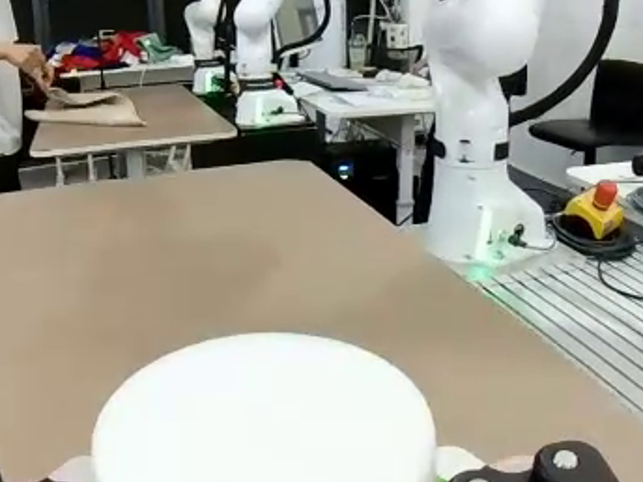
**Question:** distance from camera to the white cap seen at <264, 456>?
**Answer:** 91 mm.

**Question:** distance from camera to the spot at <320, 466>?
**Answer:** 90 mm.

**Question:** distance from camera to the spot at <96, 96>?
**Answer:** 2608 mm.

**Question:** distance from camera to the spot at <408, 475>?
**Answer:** 89 mm.

